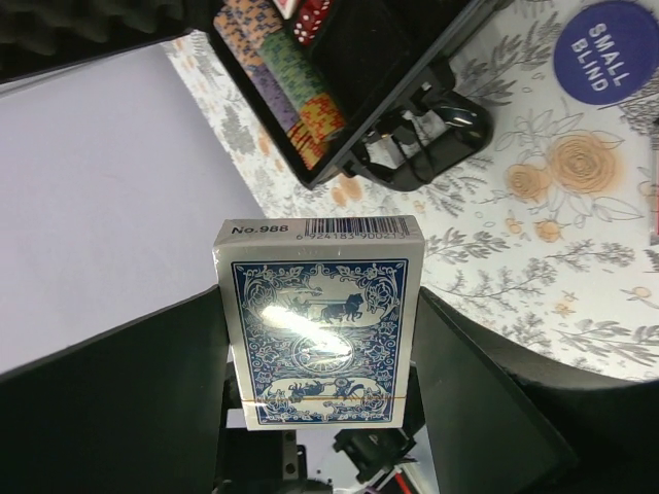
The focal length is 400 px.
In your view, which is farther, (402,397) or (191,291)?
(191,291)

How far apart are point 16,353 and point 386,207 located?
26.13 inches

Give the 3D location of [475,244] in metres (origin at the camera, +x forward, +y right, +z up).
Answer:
(0.349, 0.128, 0.004)

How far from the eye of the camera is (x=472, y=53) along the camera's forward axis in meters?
0.26

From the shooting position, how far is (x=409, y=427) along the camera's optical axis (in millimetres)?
545

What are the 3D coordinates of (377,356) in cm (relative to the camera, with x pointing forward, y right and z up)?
(14.1, 1.7, -3.8)

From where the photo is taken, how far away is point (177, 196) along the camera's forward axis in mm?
782

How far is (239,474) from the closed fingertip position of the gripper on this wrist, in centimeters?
16.2

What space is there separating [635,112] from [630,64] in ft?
0.08

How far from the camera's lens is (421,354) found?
0.13m

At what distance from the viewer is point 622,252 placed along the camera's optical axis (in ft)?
0.81

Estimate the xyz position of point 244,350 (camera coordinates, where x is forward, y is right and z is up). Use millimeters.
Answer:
(143, -30, -36)

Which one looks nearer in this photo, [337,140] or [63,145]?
[337,140]

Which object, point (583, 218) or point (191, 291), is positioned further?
point (191, 291)

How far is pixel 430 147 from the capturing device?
29.9 cm

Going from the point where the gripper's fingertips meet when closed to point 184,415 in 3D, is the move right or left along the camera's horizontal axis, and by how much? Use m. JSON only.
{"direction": "left", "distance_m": 0.030}

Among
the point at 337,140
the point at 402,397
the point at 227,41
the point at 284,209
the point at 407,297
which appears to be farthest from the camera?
the point at 284,209

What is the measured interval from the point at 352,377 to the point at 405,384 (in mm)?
20

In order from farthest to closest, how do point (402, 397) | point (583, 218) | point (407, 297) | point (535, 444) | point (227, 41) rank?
1. point (227, 41)
2. point (583, 218)
3. point (402, 397)
4. point (407, 297)
5. point (535, 444)

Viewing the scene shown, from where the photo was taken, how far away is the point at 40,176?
2.298 ft

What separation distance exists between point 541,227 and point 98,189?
73.2cm

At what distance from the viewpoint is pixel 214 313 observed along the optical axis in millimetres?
117

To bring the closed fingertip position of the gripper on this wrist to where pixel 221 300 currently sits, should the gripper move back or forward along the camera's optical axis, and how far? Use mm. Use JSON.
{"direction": "back", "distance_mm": 24}

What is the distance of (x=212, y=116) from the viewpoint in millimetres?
723

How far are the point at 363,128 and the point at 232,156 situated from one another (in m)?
0.51

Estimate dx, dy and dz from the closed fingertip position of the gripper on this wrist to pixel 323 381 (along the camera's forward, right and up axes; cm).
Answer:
(0.0, 0.1, -3.2)

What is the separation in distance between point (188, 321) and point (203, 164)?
0.76m
